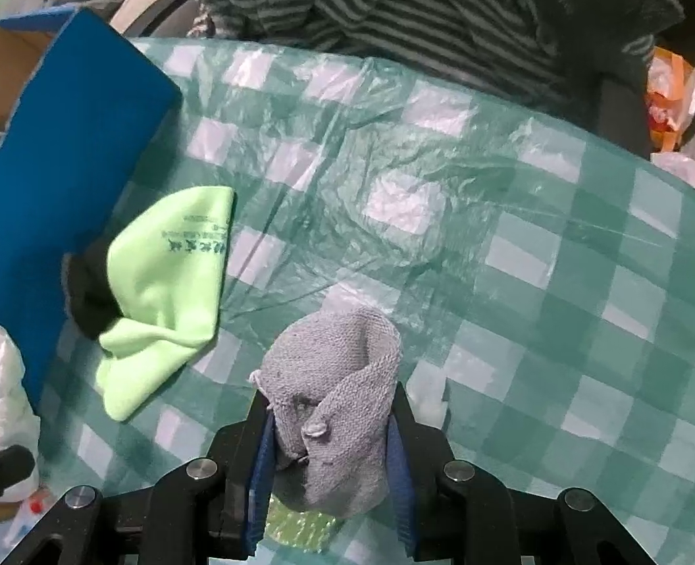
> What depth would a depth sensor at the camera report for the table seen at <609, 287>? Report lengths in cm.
18.0 cm
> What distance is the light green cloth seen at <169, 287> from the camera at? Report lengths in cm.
22.5 cm
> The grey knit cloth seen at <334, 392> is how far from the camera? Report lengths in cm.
9.7 cm
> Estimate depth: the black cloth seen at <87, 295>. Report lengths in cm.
20.5 cm
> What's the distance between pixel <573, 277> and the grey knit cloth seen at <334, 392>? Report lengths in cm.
15.1 cm
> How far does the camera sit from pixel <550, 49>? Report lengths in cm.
30.4 cm
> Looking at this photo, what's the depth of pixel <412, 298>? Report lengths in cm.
20.3 cm
